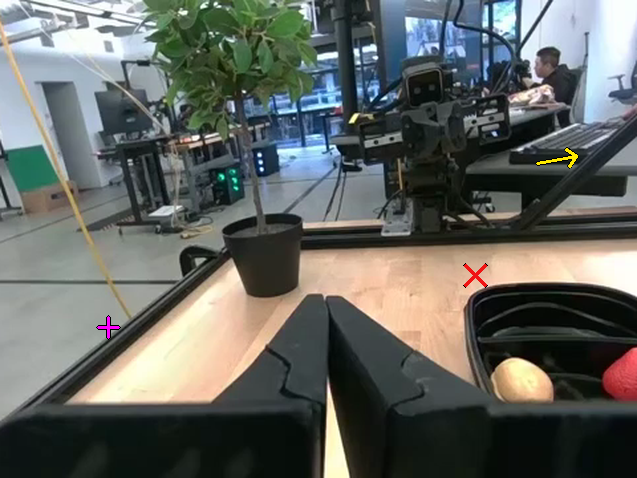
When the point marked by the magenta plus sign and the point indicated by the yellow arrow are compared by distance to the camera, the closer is the point indicated by the yellow arrow.
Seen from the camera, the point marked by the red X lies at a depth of 61 cm.
